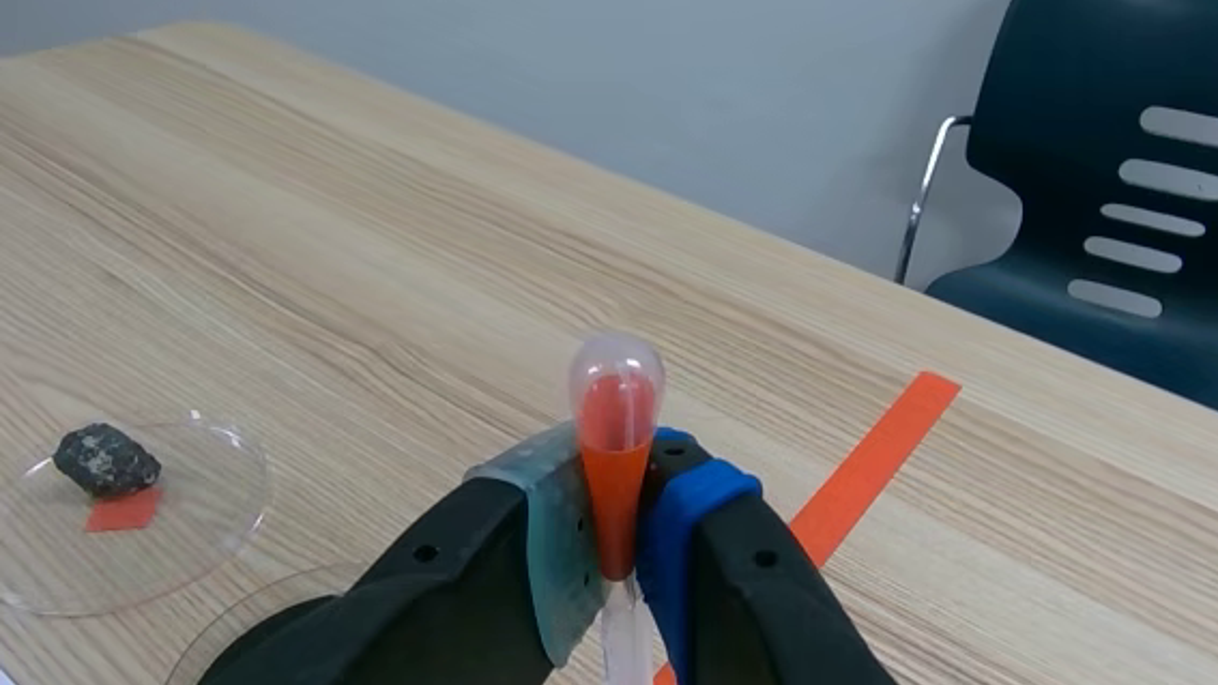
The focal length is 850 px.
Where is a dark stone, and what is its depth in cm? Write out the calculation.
Location: (108, 464)
Endpoints: (86, 489), (127, 436)
Size in pixels = sqrt((127 - 86)^2 + (489 - 436)^2) = 67 px
Real size ≈ 2.2 cm
Depth = focal length * real size / size in pixels = 850 * 2.2 / 67 = 27.9 cm
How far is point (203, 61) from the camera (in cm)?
61.1
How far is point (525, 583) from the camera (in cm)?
9.9
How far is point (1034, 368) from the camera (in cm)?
41.0
